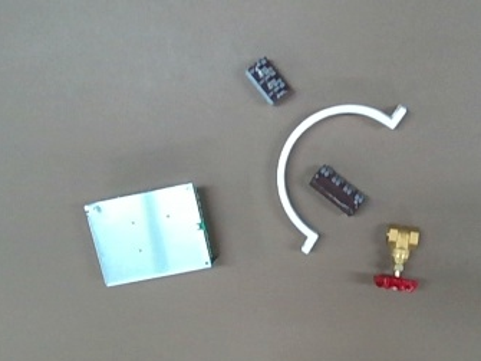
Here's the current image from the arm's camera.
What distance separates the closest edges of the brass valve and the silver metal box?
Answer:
200 mm
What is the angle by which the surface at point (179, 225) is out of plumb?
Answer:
90°
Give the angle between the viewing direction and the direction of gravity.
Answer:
11°
